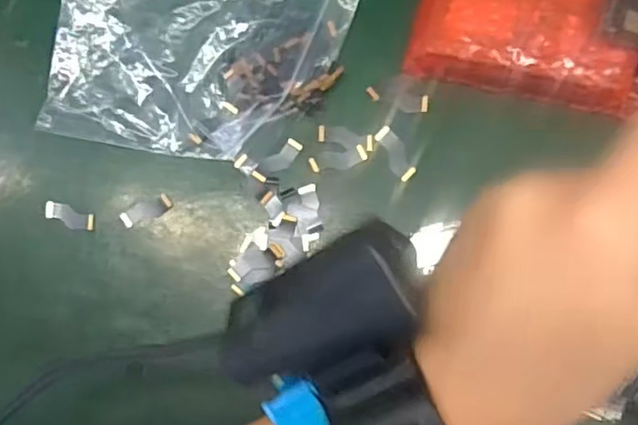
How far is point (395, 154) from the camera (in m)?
0.295
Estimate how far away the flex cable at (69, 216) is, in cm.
32.0
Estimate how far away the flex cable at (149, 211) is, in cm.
31.6
